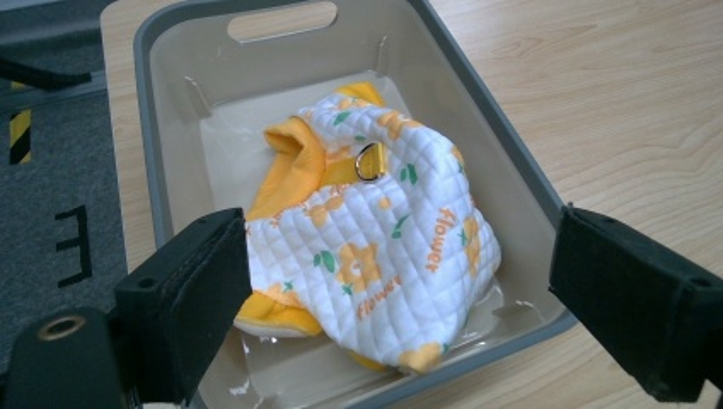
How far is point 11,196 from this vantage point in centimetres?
90.0

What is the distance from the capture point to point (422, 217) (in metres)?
0.18

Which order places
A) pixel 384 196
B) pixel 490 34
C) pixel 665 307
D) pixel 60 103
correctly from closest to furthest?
1. pixel 665 307
2. pixel 384 196
3. pixel 490 34
4. pixel 60 103

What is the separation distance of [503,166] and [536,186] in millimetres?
26

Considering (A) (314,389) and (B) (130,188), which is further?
(B) (130,188)

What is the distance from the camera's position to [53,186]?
919mm

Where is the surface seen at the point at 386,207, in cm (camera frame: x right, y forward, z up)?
(1.3, 20.1, -0.1)

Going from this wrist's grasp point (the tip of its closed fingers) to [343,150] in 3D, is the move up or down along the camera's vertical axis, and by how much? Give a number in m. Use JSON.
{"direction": "up", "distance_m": 0.044}

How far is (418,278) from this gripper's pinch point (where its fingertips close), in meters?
0.07

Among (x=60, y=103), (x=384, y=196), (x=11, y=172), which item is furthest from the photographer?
(x=60, y=103)

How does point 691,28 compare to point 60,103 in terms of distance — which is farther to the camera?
point 60,103

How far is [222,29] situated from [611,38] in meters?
0.39

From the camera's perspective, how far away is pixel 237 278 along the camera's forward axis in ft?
0.30

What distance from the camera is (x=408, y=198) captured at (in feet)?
0.65

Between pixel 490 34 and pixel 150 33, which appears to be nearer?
pixel 150 33

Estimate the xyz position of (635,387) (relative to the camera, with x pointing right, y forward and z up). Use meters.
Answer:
(0.173, 0.233, -0.116)

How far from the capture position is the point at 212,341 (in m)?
0.08

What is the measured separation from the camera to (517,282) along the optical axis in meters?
0.23

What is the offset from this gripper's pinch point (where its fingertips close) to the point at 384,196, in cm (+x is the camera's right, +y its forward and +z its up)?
(0.3, 9.1, 1.2)

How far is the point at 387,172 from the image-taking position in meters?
0.22

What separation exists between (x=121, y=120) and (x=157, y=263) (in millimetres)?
297

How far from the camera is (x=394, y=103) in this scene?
1.065 ft

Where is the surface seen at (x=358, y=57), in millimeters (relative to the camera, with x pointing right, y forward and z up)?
(-3, 321, 129)

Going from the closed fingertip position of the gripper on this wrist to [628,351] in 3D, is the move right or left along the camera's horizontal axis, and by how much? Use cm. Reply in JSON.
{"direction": "right", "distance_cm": 4.4}

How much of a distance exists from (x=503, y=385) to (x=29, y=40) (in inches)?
60.88

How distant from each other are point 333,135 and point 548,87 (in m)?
0.23

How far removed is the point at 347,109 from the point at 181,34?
125mm
